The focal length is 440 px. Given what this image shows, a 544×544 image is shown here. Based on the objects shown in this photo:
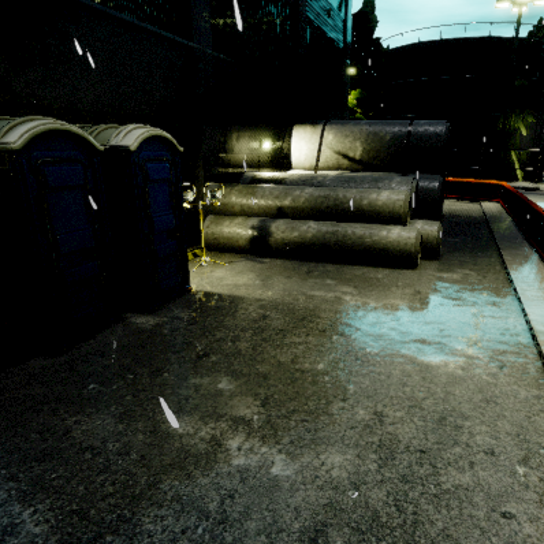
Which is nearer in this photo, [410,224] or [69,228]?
[69,228]

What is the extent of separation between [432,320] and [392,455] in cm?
372

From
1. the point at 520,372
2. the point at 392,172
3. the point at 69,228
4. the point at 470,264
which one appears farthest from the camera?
the point at 392,172

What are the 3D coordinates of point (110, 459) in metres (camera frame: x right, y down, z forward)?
(-1.45, 1.71, 4.01)

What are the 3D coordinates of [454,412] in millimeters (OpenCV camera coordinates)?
(1994, 1529, 4466)

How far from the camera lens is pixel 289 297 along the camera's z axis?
8430 millimetres

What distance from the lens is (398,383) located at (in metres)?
5.11

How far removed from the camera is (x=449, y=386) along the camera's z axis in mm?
4997

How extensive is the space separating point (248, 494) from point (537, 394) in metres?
3.57

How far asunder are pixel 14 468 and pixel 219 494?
1.88 m

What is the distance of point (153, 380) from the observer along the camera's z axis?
5.42 metres

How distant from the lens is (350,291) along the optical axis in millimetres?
8691

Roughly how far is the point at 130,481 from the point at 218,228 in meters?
8.78

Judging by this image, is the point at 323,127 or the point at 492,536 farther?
the point at 323,127

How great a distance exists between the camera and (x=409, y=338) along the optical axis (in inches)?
252

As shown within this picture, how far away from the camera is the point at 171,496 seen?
11.5 ft

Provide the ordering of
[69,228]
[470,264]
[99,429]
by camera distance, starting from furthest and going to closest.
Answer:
[470,264], [69,228], [99,429]

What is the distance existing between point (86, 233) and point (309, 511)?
16.7 feet

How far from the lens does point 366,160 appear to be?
15.8 m

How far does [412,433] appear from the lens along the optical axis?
163 inches

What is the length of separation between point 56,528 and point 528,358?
5672 mm

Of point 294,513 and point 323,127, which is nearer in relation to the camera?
point 294,513

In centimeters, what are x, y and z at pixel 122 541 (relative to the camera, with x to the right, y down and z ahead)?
(-106, 194, 312)
